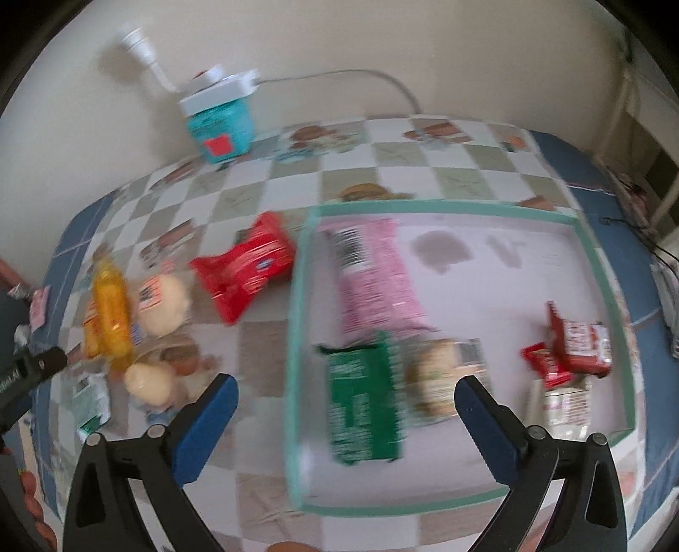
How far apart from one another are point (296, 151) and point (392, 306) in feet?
0.910

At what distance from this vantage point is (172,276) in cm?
20.0

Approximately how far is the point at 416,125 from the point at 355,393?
37.4 centimetres

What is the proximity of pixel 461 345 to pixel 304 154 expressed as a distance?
0.988 ft

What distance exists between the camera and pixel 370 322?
16.6 cm

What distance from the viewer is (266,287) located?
0.726ft

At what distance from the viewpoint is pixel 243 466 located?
0.515ft

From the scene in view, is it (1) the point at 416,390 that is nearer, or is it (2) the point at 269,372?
(1) the point at 416,390

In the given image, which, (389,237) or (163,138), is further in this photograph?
(163,138)

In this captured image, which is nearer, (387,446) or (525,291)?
(387,446)

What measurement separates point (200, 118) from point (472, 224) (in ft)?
1.232

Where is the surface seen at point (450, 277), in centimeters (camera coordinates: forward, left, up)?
(20.7, -8.9, 1.8)

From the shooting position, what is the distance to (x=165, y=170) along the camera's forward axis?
0.356 meters

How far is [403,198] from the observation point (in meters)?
0.255

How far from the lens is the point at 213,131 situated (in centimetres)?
27.8

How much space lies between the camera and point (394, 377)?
0.150 meters

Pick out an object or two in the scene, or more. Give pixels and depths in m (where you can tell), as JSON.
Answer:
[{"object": "red crinkled packet", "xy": [244, 272], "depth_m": 0.184}, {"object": "pink packet", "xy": [374, 276], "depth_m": 0.172}, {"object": "dark green packet", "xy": [365, 408], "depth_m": 0.145}, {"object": "shallow green-rimmed clear tray", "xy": [441, 207]}]

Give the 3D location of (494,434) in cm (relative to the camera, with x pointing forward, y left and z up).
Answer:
(6.7, -4.9, -4.4)
